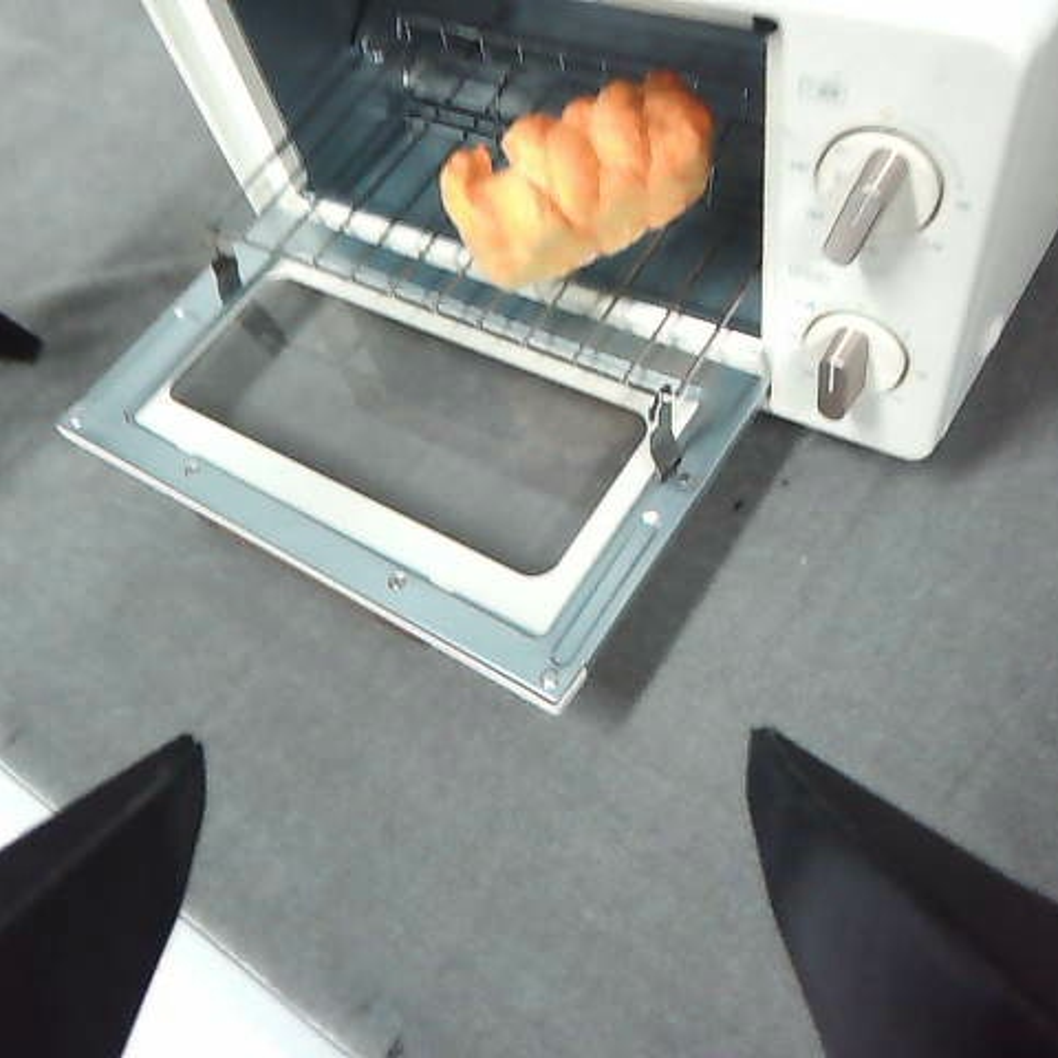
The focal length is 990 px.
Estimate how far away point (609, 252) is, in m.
0.400
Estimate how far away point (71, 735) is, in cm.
43.8
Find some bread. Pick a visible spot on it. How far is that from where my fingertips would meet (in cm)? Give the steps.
Where the fingertips would meet: at (481, 764), depth ≈ 12.3 cm
Bread: at (611, 170), depth ≈ 36.7 cm
Forward = object depth - fingertip depth = 36.7 - 12.3 = 24.4 cm
Right of the fingertips ≈ 5.0 cm
Down from the fingertips ≈ -16.1 cm
Straight-line distance = √(forward² + right² + down²) = √(24.4² + 5.0² + (-16.1)²) = 29.7 cm
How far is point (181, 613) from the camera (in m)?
0.460
